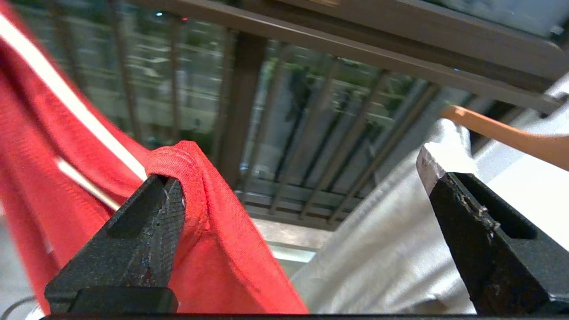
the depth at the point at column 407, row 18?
Approx. 60.1 centimeters
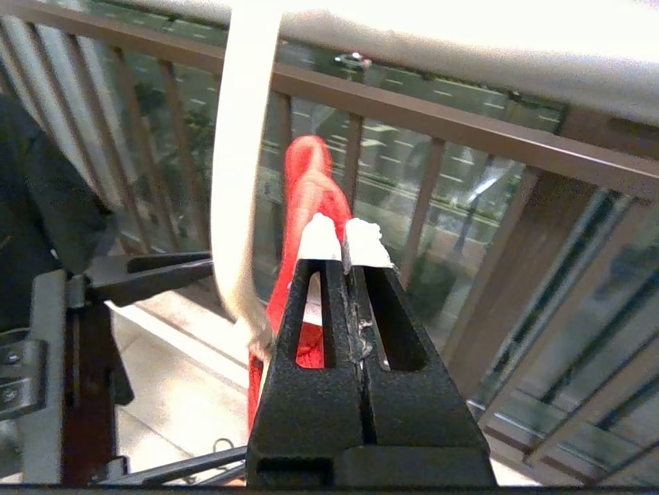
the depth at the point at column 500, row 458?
Approx. 108.1 centimeters
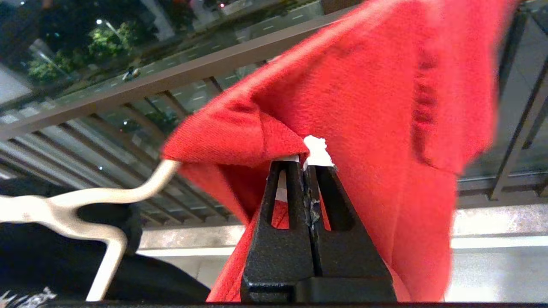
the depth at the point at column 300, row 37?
Approx. 50.2 centimeters
